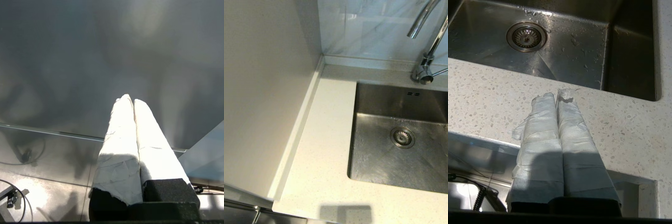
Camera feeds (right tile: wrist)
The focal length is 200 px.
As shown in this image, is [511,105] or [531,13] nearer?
[511,105]

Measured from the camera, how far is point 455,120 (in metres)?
0.21

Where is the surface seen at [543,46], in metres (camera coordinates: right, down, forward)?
(-0.050, -0.191, 0.581)

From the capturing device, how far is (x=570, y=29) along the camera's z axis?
2.047 feet

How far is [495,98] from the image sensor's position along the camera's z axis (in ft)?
0.76

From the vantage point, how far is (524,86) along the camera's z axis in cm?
24.5

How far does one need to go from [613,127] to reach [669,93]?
3.77 inches

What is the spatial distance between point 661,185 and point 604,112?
0.313ft

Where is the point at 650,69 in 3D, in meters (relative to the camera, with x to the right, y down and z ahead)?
(0.136, -0.064, 0.322)

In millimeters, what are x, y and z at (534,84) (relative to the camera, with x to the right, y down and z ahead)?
(-32, -34, 249)

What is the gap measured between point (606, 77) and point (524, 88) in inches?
13.88

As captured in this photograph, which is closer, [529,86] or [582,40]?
[529,86]

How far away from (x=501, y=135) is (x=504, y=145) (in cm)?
1.2

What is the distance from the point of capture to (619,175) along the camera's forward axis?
0.22 m

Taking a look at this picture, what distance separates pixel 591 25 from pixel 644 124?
0.49 metres

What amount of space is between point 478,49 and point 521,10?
8.14 inches

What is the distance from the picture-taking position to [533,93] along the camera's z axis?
243 millimetres

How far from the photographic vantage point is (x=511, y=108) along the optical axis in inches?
9.05

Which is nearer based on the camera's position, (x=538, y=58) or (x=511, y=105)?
(x=511, y=105)

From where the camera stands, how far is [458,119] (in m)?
0.21

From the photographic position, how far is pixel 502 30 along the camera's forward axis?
0.59 metres
